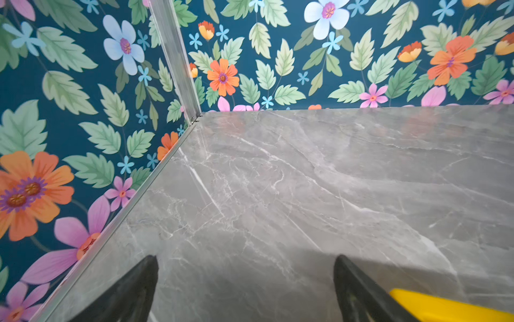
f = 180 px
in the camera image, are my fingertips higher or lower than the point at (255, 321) higher
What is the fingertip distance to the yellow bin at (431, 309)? 3.7 inches
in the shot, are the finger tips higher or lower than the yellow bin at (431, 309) higher
